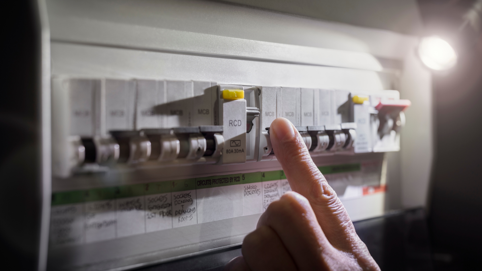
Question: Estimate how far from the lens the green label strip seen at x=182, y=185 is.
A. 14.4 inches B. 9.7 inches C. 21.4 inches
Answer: B

